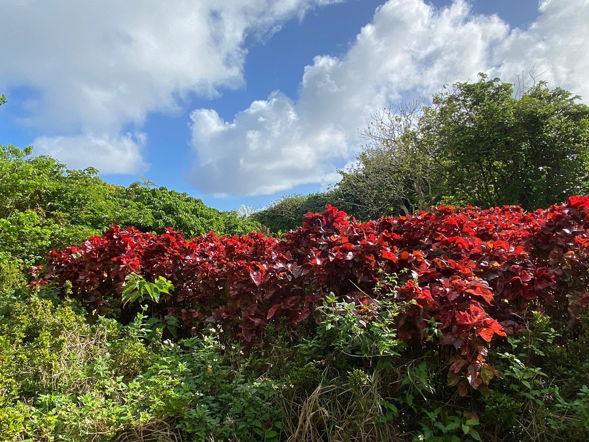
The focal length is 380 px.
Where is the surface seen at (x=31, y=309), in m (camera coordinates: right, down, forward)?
(-1.82, 0.61, 2.60)

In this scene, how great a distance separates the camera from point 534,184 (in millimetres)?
8900

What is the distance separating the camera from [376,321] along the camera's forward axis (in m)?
1.84

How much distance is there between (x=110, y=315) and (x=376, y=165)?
13.5m

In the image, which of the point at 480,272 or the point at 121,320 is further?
the point at 121,320

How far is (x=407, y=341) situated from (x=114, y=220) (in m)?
5.50

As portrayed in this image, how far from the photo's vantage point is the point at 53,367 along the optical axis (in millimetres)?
2128

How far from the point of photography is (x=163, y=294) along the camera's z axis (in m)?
3.17

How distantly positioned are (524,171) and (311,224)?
8893 millimetres

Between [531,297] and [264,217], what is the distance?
1857cm

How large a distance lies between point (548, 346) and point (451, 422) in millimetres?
618

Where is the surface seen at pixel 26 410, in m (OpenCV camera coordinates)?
(-1.25, 0.88, 1.74)

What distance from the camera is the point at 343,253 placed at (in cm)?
212

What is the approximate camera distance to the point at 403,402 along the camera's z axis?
5.95 ft

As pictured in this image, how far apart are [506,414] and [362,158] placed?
14.7m

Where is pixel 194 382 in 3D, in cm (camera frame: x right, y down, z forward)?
(-56, 90, 210)

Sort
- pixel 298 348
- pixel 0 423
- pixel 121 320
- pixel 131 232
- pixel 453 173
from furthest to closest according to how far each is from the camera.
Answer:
pixel 453 173 → pixel 131 232 → pixel 121 320 → pixel 298 348 → pixel 0 423

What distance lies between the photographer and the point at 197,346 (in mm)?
2650

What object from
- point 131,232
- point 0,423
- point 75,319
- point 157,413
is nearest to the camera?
point 0,423

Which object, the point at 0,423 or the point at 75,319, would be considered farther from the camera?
the point at 75,319

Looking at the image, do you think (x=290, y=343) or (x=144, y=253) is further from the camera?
(x=144, y=253)

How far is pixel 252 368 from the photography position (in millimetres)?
2236

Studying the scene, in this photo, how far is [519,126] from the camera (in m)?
9.41
